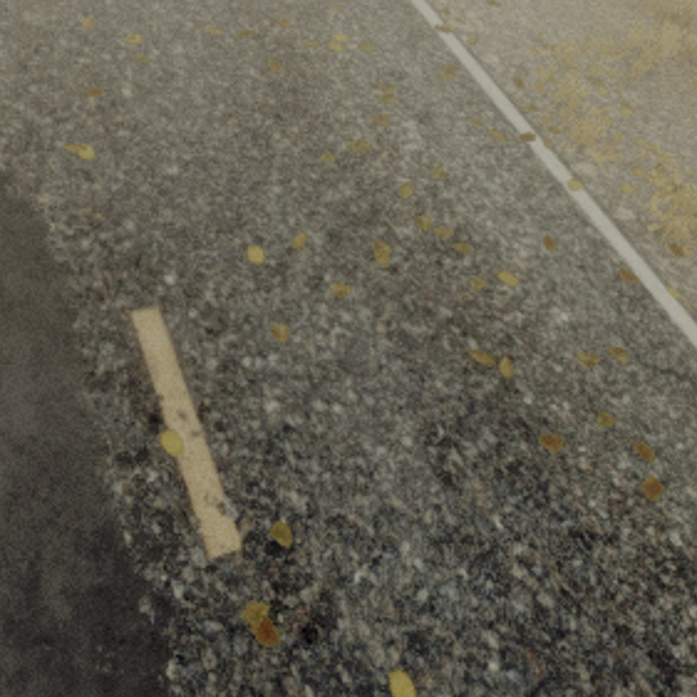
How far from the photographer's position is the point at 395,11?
734cm

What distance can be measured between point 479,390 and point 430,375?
0.31 metres

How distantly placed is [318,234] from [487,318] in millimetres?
1225

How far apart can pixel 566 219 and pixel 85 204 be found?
3581 mm

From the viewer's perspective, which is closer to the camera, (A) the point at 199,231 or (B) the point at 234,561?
(B) the point at 234,561

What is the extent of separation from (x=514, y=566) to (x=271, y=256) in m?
2.26

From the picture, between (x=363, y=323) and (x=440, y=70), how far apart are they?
9.95 feet

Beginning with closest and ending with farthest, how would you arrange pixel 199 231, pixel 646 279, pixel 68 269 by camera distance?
pixel 68 269 < pixel 199 231 < pixel 646 279

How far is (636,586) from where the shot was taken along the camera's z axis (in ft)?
15.4

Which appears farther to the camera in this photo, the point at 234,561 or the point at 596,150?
the point at 596,150

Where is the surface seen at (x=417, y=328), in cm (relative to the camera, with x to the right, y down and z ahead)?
(40, -16, 522)

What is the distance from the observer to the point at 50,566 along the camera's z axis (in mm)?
3806

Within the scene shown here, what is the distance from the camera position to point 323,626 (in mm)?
4050

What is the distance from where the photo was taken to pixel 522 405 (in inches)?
202

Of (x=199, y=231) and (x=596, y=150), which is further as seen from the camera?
(x=596, y=150)

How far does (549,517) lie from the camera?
15.6 feet

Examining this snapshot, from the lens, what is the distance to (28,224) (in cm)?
480

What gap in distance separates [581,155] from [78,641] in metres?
5.51

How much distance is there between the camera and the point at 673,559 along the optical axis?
4.86 m

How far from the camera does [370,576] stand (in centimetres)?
425

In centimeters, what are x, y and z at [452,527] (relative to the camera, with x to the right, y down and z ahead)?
(50, 90, 454)

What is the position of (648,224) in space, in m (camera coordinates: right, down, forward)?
(2.30, -1.04, 6.71)

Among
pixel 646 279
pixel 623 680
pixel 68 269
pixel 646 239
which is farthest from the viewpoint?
pixel 646 239
